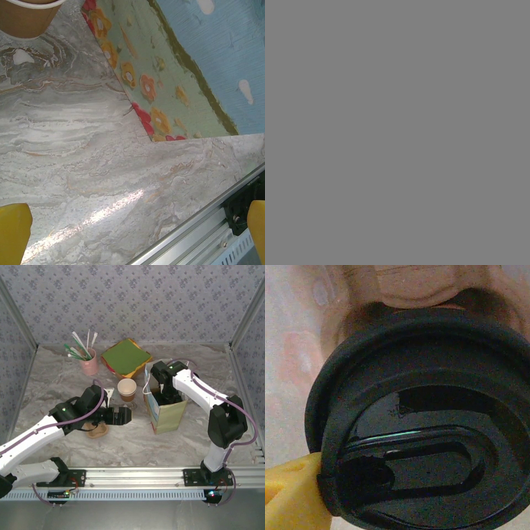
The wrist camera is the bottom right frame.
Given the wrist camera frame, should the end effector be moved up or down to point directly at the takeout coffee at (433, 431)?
Up
